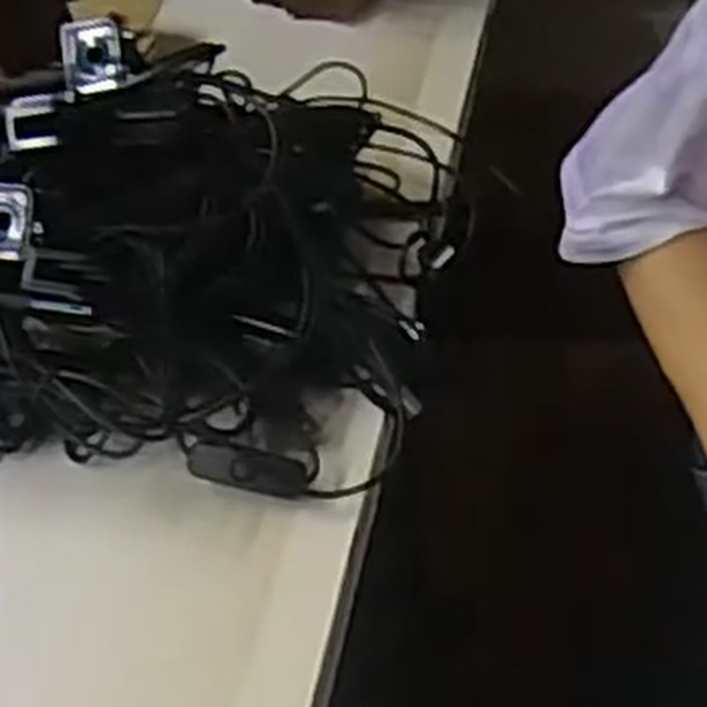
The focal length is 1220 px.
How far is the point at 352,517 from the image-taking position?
46.3 cm

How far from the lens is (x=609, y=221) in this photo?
59.3cm

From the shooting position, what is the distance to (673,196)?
57.8cm

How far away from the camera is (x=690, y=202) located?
0.58 meters

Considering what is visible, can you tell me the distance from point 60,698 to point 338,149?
31.7 centimetres

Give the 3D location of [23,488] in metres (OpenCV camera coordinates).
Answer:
(-0.126, 0.052, 0.482)

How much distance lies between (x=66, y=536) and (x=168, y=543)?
0.04 m

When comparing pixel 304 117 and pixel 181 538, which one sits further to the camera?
pixel 304 117

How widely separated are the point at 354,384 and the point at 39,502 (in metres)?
0.13

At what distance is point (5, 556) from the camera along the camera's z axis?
46.1 cm

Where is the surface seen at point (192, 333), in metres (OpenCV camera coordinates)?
(-0.062, -0.008, 0.487)

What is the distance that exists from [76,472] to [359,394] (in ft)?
0.38

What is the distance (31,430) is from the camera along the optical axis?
1.627 ft

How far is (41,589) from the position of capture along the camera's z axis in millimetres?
449

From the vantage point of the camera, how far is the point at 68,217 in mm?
504

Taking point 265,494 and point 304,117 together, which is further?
point 304,117

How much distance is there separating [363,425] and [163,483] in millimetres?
83

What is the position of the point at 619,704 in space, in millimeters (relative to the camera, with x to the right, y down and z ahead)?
(172, 228, 781)

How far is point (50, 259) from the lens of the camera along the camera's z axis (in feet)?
1.56

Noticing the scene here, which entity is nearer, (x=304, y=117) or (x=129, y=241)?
(x=129, y=241)

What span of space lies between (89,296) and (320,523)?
124 mm
